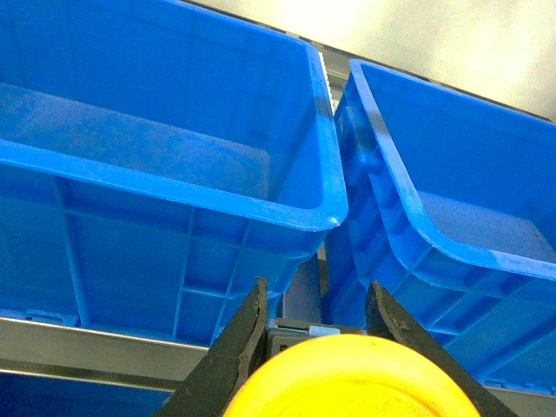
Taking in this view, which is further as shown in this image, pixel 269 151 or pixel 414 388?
pixel 269 151

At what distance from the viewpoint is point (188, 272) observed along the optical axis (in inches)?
8.24

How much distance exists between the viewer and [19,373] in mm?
239

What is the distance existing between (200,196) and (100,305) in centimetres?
13.0

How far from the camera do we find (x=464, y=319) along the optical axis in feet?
0.80

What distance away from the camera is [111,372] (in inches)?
9.91

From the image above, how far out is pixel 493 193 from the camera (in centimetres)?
56.1

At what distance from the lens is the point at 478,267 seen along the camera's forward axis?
20.5cm

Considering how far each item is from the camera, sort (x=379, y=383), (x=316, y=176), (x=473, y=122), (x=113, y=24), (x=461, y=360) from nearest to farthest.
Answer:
(x=379, y=383) < (x=316, y=176) < (x=461, y=360) < (x=113, y=24) < (x=473, y=122)

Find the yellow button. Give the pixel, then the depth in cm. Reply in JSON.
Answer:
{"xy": [357, 383], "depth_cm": 6.6}

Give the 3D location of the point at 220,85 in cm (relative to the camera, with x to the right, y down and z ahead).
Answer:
(-8.2, -16.7, 44.0)

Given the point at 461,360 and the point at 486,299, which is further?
the point at 461,360

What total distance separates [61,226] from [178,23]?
30.6 centimetres

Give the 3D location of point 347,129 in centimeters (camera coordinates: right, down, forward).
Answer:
(6.1, -8.7, 34.7)

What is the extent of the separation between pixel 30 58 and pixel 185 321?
1.309 feet

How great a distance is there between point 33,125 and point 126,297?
12.26 inches

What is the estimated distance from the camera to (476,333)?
0.26 m

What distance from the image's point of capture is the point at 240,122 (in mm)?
476
